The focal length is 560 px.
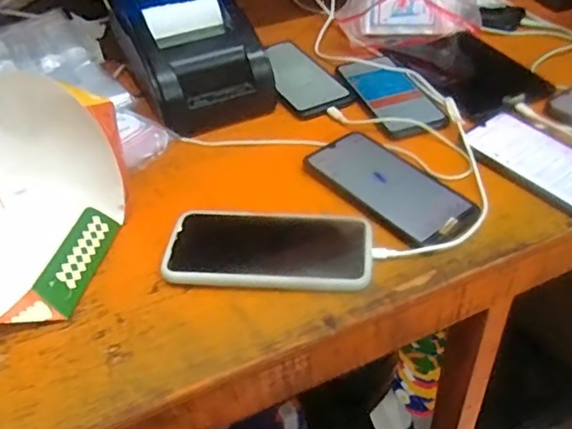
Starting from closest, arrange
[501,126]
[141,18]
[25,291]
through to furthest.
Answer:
[25,291]
[501,126]
[141,18]

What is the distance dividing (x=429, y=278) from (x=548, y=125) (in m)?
0.269

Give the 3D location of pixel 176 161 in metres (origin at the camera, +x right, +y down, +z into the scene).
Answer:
(-0.108, -0.050, 0.610)

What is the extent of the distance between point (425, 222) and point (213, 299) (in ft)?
0.648

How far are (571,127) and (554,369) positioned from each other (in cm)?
65.5

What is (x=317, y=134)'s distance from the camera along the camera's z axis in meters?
0.632

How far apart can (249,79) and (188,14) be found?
95mm

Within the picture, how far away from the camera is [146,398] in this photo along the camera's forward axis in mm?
395

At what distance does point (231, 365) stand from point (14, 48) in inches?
20.63

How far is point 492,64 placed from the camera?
724 mm

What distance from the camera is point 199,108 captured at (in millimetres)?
637

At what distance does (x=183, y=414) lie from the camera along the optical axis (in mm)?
415

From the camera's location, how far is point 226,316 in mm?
444

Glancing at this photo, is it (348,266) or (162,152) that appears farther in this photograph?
(162,152)

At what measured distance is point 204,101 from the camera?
25.08 inches

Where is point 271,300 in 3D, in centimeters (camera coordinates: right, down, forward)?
(-1.0, 7.1, 45.0)

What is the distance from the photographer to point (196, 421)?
42.4 centimetres

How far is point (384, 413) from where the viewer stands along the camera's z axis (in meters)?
1.060

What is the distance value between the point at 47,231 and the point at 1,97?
13.7 centimetres

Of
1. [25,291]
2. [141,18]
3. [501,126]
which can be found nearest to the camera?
[25,291]

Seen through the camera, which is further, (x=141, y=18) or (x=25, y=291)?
(x=141, y=18)

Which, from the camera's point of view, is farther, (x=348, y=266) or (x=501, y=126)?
(x=501, y=126)

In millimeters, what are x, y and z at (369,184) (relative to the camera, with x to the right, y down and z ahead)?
(83, -26, 538)
